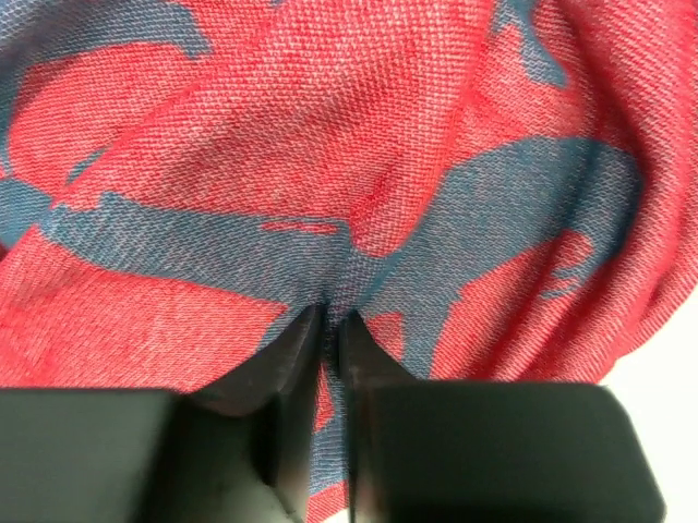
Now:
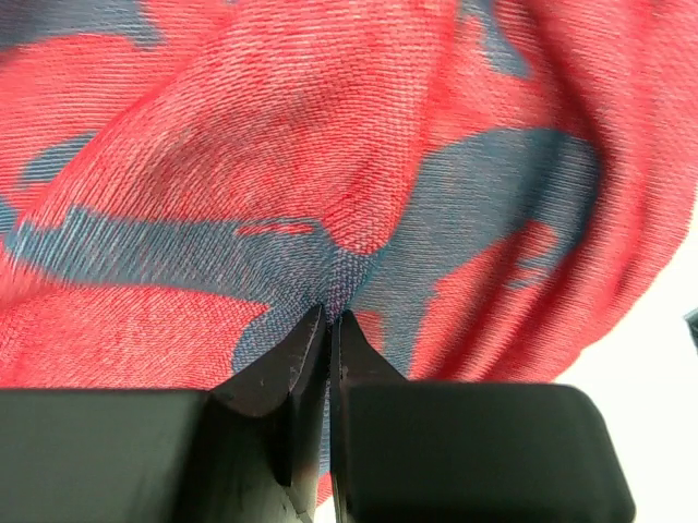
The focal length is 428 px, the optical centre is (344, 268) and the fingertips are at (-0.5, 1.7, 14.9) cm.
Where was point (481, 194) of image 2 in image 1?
[512, 201]
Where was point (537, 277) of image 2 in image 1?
[571, 287]
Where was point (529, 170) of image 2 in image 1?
[562, 179]
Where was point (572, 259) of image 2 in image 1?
[607, 270]
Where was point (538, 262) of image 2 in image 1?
[572, 271]
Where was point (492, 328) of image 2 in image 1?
[523, 338]
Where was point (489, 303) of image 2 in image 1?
[520, 312]
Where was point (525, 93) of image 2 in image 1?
[560, 102]
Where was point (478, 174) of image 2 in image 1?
[510, 182]
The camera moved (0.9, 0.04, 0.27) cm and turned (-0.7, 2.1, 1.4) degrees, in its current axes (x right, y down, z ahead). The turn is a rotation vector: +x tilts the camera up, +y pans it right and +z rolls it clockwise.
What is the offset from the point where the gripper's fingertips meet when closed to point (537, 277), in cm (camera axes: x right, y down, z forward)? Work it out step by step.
Match in image 1: (571, 287)
Lens distortion: small, but there's too little parallax to triangulate reliably
Depth by eye ~ 16.4 cm
Right of the camera = (x - centre x) * depth / focal length = (537 - 344) * 16.4 / 428 = 7.4 cm
Down from the camera = (y - centre y) * depth / focal length = (277 - 268) * 16.4 / 428 = 0.3 cm
Offset = (right, down, depth) - fingertips = (7.4, 0.3, 16.4) - (-0.5, 1.7, 14.9) = (7.9, -1.4, 1.5) cm
Would the fingertips close on that exact spot? no
